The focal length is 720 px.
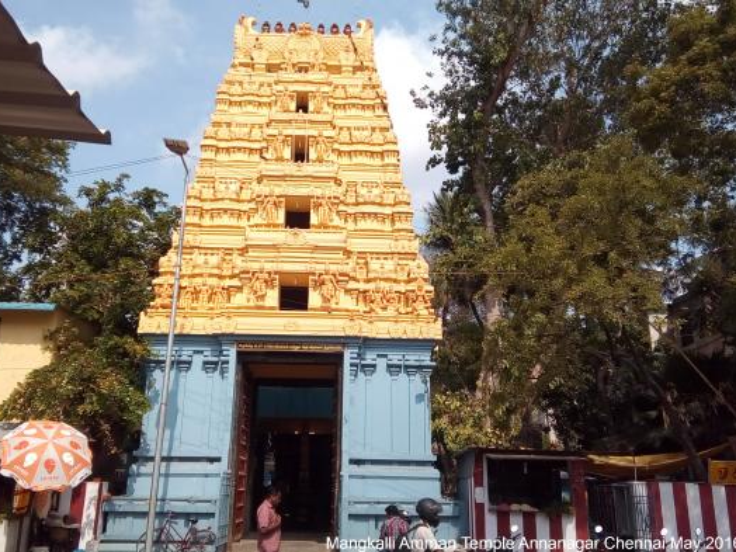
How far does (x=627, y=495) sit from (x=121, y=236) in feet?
40.3

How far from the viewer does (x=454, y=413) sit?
55.7 ft

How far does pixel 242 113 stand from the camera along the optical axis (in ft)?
60.2

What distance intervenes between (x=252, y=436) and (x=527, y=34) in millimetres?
14237

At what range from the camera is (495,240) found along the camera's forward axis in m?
19.4

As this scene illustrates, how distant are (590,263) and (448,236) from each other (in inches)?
302

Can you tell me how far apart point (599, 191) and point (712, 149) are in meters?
2.28

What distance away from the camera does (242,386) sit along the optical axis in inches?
591

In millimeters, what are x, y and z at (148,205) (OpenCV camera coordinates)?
(-5702, -1823, 18395)

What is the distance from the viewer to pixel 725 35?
12988 millimetres

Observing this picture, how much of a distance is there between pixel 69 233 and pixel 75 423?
223 inches

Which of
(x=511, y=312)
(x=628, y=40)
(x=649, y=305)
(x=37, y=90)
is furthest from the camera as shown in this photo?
(x=628, y=40)

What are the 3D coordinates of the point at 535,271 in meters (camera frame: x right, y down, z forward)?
(3.26, -0.08, 14.14)

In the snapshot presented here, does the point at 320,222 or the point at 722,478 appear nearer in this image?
the point at 722,478

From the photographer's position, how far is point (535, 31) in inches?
865

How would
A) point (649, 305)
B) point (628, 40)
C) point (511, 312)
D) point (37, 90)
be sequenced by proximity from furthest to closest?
point (628, 40) > point (511, 312) > point (649, 305) > point (37, 90)

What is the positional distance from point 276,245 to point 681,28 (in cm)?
917

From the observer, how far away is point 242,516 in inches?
587

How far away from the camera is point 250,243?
16026mm

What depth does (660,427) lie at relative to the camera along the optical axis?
20022 millimetres

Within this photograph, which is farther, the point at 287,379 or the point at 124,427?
the point at 287,379

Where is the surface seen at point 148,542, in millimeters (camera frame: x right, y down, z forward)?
(-3432, 4167, 11073)

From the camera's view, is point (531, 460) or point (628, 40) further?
point (628, 40)
